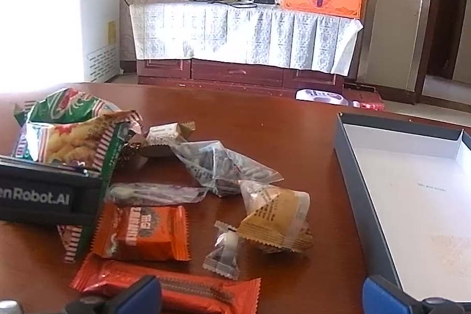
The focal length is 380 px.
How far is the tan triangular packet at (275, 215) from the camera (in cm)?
25.1
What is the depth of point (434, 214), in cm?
33.0
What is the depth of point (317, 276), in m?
0.260
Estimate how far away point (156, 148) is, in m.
0.380
